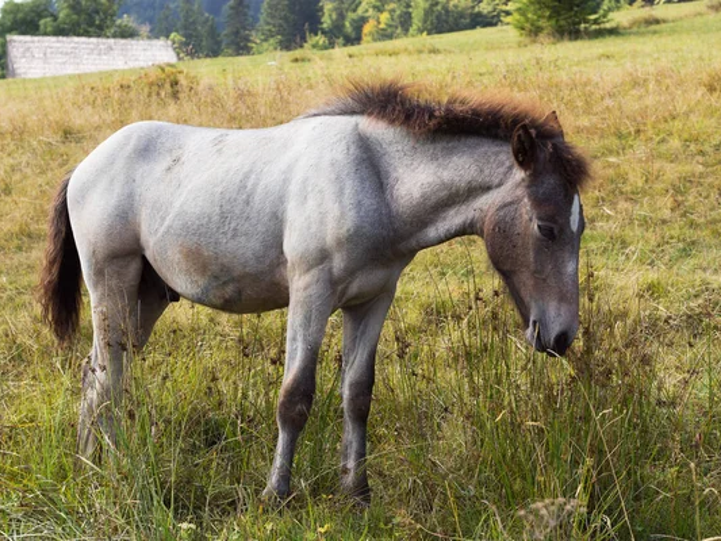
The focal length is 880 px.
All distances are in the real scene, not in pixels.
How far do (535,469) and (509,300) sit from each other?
2.46ft

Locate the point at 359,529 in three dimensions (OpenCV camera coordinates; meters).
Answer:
(-0.01, 1.12, 3.81)

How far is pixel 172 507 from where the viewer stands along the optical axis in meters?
3.51

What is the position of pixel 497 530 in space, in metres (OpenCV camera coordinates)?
(0.54, 1.03, 3.51)

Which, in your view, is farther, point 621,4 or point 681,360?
point 621,4

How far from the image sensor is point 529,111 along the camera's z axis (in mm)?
3869

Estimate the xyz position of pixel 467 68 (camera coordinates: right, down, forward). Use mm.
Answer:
(2080, -3937, 17240)

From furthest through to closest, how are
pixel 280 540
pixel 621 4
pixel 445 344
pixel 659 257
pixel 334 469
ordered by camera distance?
pixel 621 4 > pixel 659 257 > pixel 445 344 > pixel 334 469 > pixel 280 540

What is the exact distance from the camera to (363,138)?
405 centimetres

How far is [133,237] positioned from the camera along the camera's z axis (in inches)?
179

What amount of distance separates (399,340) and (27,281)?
5.34m

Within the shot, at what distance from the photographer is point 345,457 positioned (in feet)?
14.1

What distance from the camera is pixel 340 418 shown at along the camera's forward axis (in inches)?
189

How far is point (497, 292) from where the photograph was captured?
416cm

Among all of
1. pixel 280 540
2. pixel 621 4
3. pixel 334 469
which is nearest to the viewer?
pixel 280 540

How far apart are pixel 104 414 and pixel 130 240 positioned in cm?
94

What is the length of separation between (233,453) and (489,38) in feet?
86.6

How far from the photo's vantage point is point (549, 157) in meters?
3.65

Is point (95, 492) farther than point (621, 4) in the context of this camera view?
No

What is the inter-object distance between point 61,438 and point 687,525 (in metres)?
2.95

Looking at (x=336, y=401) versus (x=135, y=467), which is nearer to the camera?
(x=135, y=467)

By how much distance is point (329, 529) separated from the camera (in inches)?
145

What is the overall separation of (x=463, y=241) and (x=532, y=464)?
444cm
